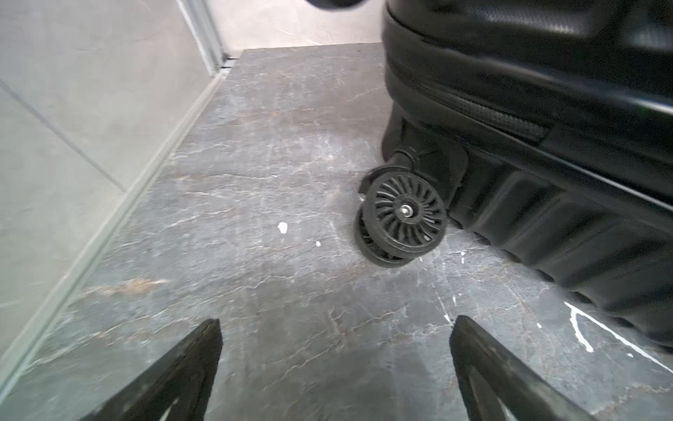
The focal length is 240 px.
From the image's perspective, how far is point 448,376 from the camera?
0.132 meters

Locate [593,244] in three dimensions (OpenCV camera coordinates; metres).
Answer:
(0.122, 0.018, 0.111)

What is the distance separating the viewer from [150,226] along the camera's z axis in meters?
0.207

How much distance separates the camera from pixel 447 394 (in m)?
0.128

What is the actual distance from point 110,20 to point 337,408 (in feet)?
1.405

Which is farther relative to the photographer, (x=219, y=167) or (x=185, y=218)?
(x=219, y=167)

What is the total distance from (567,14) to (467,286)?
139 mm

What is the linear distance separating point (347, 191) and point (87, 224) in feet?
0.916

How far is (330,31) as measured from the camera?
394mm

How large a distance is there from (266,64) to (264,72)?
2.5 cm

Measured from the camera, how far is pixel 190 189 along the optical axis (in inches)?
8.97

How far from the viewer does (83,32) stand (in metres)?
0.248

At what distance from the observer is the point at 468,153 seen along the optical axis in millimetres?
124

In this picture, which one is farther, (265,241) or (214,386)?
(265,241)

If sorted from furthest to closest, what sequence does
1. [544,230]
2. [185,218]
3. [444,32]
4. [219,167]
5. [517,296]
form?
[219,167], [185,218], [517,296], [544,230], [444,32]

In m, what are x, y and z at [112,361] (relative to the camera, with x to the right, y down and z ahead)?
(-0.142, 0.094, 0.149)

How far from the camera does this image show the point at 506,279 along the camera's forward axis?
15.9cm

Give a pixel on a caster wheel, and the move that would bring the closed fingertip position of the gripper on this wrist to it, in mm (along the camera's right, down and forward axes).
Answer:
(404,215), offset (40, -45, 43)
